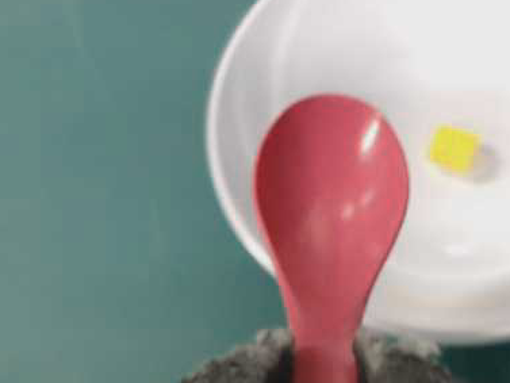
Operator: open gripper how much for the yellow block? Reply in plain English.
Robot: The yellow block is roughly 1.6 centimetres across.
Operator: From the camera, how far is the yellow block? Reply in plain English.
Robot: The yellow block sits 30.4 centimetres from the camera.
